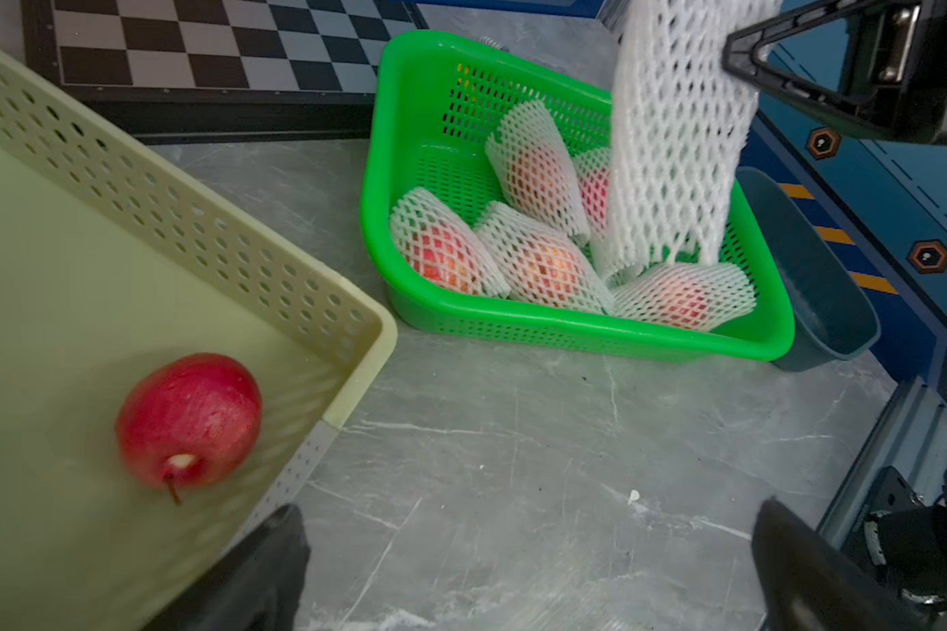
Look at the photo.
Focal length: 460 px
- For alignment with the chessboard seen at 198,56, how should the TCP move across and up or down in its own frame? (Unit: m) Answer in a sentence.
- To center the chessboard seen at 198,56 on the tool axis, the gripper moves 0.257 m to the left and 0.064 m up.
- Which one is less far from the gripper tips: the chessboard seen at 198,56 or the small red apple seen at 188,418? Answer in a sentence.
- The small red apple is nearest.
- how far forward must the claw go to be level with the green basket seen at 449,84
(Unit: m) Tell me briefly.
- Roughly 0.389 m.
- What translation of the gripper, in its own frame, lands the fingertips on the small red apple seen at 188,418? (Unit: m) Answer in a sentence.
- The hand-frame displacement from the fingertips to the small red apple seen at 188,418 is 0.161 m to the left, 0.068 m down and 0.100 m forward.
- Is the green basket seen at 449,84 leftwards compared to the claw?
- yes
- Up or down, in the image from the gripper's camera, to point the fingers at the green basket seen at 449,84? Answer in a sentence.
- Go up to aim at the green basket seen at 449,84.
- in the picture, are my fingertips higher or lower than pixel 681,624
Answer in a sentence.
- In the picture, the fingertips appear higher than pixel 681,624.
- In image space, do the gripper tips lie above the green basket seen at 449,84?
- No.
